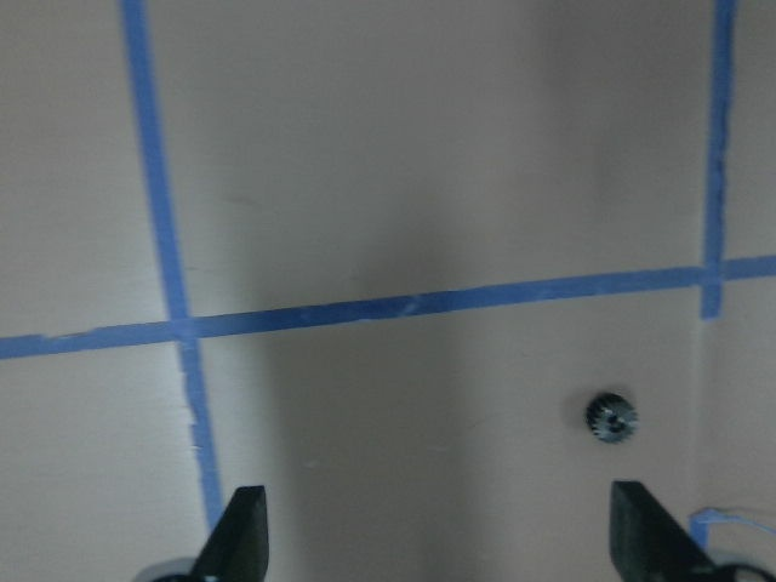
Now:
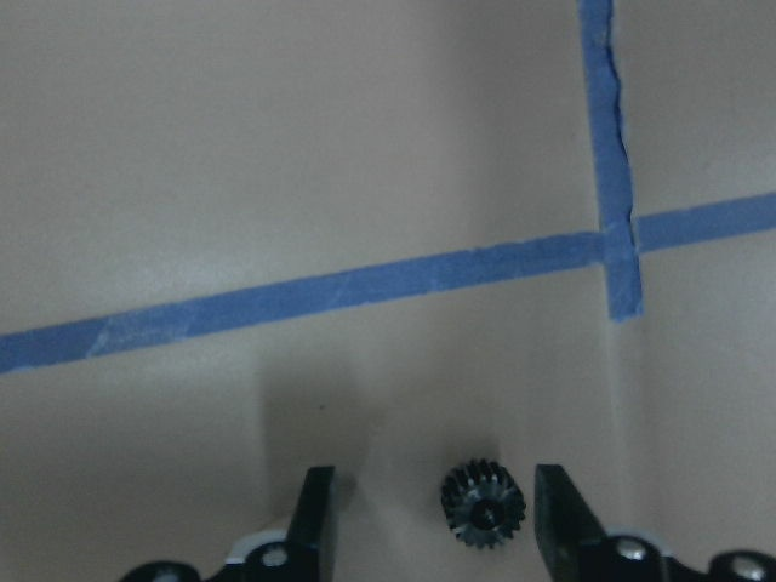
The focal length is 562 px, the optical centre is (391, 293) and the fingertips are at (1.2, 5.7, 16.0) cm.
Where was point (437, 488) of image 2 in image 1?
[585, 407]
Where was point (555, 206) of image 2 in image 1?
[676, 250]
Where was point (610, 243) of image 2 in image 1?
[706, 273]
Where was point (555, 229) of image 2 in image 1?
[674, 264]
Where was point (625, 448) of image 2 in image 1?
[697, 395]
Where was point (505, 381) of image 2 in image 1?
[632, 349]
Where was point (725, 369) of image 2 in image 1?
[766, 354]
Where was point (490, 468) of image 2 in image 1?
[619, 399]
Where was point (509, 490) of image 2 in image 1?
[630, 411]
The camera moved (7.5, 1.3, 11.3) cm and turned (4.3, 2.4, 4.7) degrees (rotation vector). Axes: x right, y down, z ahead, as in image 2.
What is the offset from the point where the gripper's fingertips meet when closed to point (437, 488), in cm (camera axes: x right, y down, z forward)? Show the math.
Match in image 1: (585, 407)
Lens distortion: small
With the camera's turn undone = (585, 407) rotated by (-4.3, -2.4, -4.7) degrees = (572, 434)
Shift in x = 572 - 437 = 135 px
Pixels from centre = 572 - 391 = 181 px
Depth = (focal length * move right - pixels from centre * move ahead) / shift = (562 * 7.5 - 181 * 11.3) / 135 = (4215 - 2045.3) / 135 = 2169.7 / 135 = 16.1 cm
Right of the camera = (x - centre x) * depth / focal length = (437 - 391) * 16.1 / 562 = 1.3 cm
Down from the camera = (y - centre y) * depth / focal length = (488 - 293) * 16.1 / 562 = 5.6 cm
From the fingertips = (right, down, depth) - fingertips = (1.3, 5.6, 16.1) - (1.2, 5.7, 16.0) = (0.1, -0.1, 0.1) cm
Would the fingertips close on that exact spot? yes
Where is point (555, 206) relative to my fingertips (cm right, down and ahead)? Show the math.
Match in image 1: (676, 250)
Lens distortion: small
With the camera's turn undone = (676, 250) rotated by (-4.3, -2.4, -4.7) degrees = (643, 271)
Shift in x = 643 - 555 = 88 px
Pixels from centre = 643 - 391 = 252 px
Depth = (focal length * move right - pixels from centre * move ahead) / shift = (562 * 7.5 - 252 * 11.3) / 88 = (4215 - 2847.6) / 88 = 1367.4 / 88 = 15.5 cm
Right of the camera = (x - centre x) * depth / focal length = (555 - 391) * 15.5 / 562 = 4.5 cm
Down from the camera = (y - centre y) * depth / focal length = (206 - 293) * 15.5 / 562 = -2.4 cm
From the fingertips = (right, down, depth) - fingertips = (4.5, -2.4, 15.5) - (1.2, 5.7, 16.0) = (3.3, -8.1, -0.5) cm
Would the fingertips close on that exact spot? no
